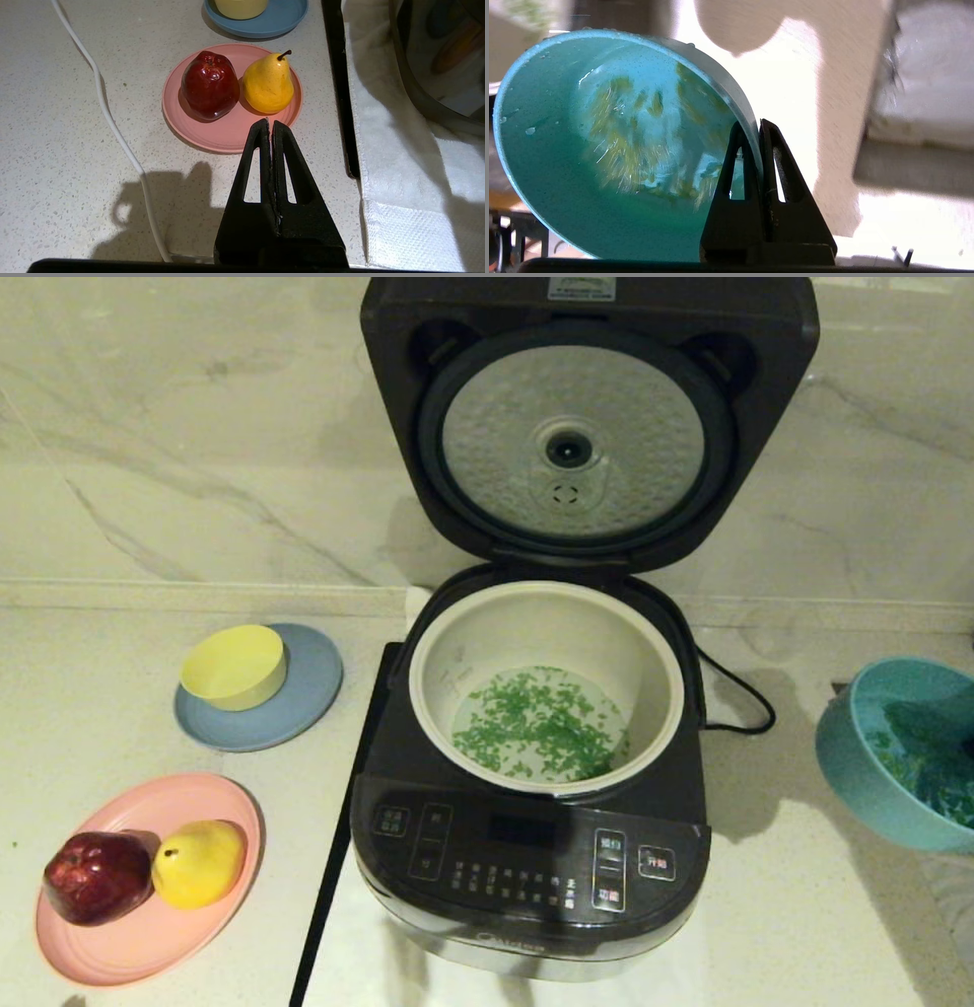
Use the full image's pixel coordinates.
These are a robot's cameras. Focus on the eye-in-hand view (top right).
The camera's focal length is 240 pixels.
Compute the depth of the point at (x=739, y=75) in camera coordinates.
Close to 355mm.
